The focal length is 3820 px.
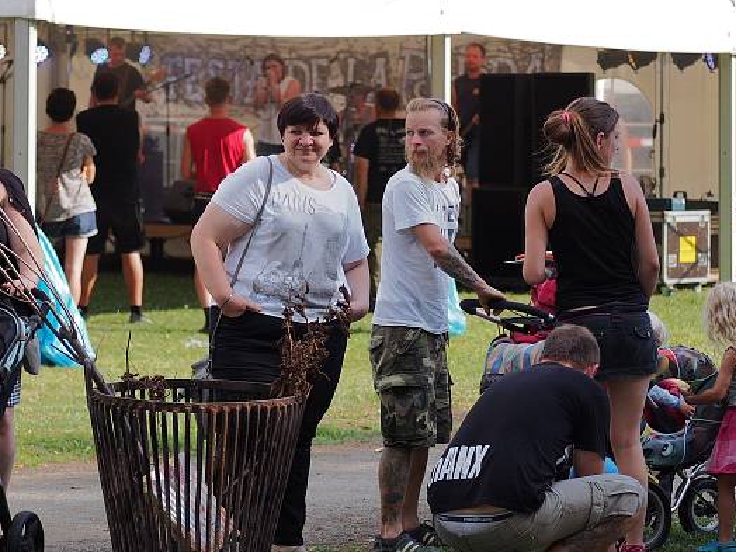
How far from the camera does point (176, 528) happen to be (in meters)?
13.1

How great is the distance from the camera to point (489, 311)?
15.4 m

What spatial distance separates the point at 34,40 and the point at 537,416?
591 inches

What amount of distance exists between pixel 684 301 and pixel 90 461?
17105 millimetres

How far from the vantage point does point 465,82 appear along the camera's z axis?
1769 inches

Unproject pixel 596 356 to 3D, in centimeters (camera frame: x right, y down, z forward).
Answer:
(82, 29, 1370)

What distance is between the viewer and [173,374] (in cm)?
2722

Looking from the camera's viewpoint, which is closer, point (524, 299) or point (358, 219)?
point (358, 219)

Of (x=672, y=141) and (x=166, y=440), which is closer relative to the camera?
(x=166, y=440)

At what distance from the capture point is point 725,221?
3787cm

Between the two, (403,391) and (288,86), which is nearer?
(403,391)

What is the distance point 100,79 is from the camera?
111ft

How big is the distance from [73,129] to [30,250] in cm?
1670

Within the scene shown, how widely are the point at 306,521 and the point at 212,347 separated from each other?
3.56 m

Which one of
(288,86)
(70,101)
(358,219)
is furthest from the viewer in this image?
(288,86)

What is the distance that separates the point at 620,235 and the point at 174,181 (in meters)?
31.9

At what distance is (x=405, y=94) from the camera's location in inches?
1833

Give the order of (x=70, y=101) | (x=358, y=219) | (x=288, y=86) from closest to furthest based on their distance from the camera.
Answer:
(x=358, y=219)
(x=70, y=101)
(x=288, y=86)

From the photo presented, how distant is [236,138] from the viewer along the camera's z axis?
1300 inches

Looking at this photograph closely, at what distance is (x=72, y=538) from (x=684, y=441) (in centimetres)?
278

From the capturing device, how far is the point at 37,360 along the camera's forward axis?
1595 cm

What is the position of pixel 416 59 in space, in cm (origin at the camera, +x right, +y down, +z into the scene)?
(59, -262, 4631)

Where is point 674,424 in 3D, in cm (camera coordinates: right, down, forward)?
(134, 65, 1674)
